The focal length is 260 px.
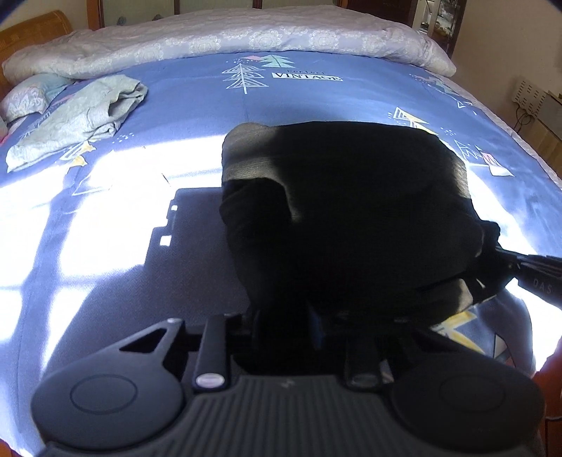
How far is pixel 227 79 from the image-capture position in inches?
18.53

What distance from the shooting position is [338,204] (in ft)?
0.557

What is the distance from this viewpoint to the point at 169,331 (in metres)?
0.084

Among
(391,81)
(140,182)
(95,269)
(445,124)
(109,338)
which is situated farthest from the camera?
(391,81)

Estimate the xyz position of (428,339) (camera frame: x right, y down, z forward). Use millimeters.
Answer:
(48, 33, 76)

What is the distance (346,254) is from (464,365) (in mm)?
105

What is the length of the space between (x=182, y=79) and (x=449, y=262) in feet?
1.978

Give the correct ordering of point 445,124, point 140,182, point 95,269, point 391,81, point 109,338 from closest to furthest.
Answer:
point 109,338 < point 95,269 < point 140,182 < point 445,124 < point 391,81

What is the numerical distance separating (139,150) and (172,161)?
0.070 meters

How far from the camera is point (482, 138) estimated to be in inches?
17.02

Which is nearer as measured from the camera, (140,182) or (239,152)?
(239,152)

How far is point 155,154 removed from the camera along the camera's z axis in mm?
297

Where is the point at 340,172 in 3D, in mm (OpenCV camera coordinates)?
(38, -51, 183)

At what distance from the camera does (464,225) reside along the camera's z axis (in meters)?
0.171

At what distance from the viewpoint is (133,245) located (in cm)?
20.8

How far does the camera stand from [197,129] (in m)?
0.334

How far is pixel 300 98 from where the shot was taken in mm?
422

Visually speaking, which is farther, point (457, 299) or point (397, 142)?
point (397, 142)

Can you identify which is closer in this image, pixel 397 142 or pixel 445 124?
pixel 397 142

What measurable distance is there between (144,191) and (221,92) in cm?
28.6

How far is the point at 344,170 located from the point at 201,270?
0.438ft

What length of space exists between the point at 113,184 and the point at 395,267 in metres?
0.307

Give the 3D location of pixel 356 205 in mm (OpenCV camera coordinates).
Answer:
(45, -24, 168)
